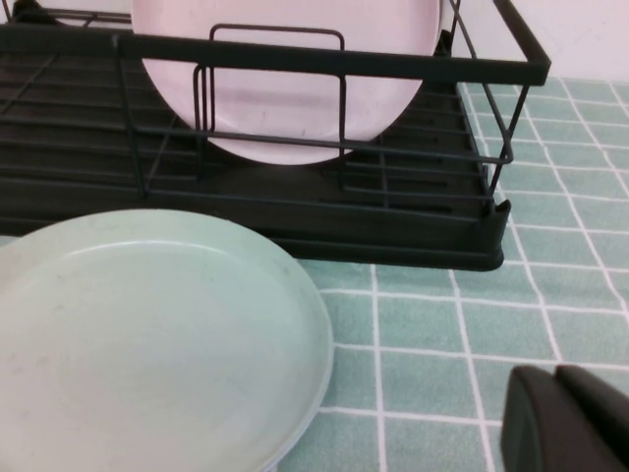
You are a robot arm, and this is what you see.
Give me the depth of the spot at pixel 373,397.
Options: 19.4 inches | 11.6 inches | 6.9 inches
11.6 inches

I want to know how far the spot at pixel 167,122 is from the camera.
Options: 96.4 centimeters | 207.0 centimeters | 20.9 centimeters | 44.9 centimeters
44.9 centimeters

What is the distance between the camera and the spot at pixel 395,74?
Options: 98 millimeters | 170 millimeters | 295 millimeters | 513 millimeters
295 millimeters

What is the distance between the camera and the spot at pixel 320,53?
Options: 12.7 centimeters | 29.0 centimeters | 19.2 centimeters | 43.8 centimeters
29.0 centimeters

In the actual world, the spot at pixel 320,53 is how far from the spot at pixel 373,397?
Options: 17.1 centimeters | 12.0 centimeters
17.1 centimeters

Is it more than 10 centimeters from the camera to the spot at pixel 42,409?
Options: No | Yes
Yes

